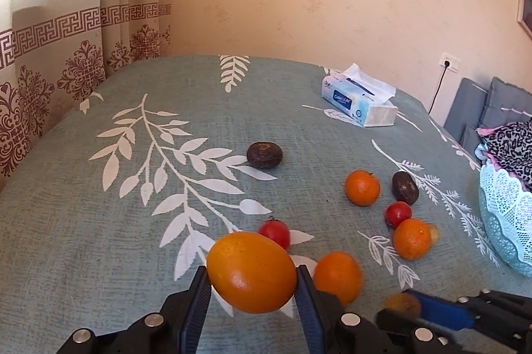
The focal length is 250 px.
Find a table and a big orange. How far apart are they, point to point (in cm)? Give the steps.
Table: pixel (71, 245), depth ≈ 17.0 cm
Big orange: pixel (252, 271), depth ≈ 10.4 cm
Offset across the image ≈ 15.1 cm
Depth offset = 17.0 − 10.4 = 6.6 cm
Straight-line distance = √(offset across the image² + depth offset²) = √(15.1² + 6.6²) = 16.5 cm
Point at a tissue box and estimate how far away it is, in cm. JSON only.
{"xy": [359, 102], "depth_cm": 36.2}
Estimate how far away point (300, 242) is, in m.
0.209
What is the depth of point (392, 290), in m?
0.183
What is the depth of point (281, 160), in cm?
28.7
